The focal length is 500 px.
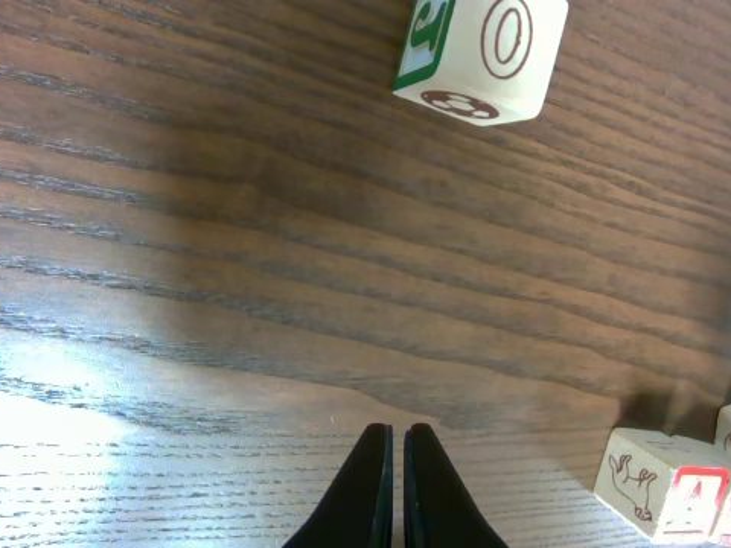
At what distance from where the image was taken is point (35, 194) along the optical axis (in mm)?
118

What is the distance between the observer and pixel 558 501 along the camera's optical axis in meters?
0.189

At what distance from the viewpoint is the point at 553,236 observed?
16.6 cm

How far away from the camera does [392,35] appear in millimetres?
137

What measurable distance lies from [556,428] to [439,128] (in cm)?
11.8

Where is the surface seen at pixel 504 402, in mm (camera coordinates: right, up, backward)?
(49, -45, -172)

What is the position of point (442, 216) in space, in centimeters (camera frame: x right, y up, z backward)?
(2.4, 1.8, -15.1)

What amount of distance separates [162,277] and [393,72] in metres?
0.084

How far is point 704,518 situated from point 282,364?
0.164 m

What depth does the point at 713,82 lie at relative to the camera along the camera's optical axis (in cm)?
17.8

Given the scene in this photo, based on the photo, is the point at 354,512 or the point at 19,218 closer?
the point at 354,512

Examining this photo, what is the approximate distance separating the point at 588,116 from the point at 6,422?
0.621 ft

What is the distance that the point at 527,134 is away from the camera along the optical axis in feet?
0.512

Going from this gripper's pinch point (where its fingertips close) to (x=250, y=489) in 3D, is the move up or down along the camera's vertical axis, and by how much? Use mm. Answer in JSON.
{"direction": "down", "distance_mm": 30}

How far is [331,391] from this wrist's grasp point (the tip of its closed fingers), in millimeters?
57

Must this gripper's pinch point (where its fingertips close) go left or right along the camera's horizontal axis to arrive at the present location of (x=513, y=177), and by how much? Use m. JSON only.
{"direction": "right", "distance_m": 0.043}

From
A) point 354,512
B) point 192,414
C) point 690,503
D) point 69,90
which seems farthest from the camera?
point 690,503

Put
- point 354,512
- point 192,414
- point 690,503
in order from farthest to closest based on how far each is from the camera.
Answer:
point 690,503 → point 192,414 → point 354,512

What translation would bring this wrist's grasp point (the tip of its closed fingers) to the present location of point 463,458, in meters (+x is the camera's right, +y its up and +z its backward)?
(0.030, -0.031, -0.075)

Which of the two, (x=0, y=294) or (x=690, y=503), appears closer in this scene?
(x=0, y=294)

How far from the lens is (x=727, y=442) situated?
0.204 metres

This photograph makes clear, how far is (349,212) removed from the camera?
0.142m

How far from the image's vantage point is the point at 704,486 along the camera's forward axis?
6.68 inches

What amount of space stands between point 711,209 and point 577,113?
0.078m

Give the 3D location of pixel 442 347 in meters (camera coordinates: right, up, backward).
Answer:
(0.025, -0.024, -0.160)

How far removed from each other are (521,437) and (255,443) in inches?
3.73

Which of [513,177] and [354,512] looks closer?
[354,512]
